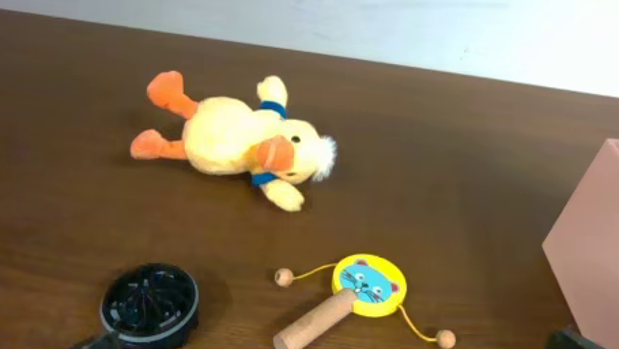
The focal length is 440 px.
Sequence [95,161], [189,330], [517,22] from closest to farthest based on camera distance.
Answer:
1. [189,330]
2. [95,161]
3. [517,22]

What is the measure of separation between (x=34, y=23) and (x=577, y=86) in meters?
0.722

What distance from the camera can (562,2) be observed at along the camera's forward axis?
0.532m

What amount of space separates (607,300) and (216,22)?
1.770 ft

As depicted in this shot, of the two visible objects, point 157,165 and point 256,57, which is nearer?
point 157,165

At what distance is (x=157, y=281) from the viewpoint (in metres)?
0.258

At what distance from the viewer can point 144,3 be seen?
600 millimetres

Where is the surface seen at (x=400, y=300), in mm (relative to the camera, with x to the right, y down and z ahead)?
(59, 81, 277)

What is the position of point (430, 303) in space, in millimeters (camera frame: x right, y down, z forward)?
(81, 86, 287)

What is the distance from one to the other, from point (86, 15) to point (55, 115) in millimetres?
254

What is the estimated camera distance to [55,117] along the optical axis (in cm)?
42.5

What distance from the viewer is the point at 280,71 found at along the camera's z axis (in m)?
0.550

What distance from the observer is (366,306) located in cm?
27.1

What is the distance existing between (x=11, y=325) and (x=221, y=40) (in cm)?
44.7

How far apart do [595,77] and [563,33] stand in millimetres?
82

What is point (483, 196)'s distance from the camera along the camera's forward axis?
0.386 m

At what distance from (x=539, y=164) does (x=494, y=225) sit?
12.6 cm

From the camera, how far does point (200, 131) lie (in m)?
0.342

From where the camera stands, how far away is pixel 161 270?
26.4 centimetres

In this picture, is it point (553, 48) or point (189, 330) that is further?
point (553, 48)

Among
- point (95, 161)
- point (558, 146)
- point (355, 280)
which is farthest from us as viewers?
point (558, 146)

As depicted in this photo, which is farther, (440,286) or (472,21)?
(472,21)

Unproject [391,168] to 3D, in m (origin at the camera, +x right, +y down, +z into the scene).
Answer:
(0.076, -0.005, 0.408)
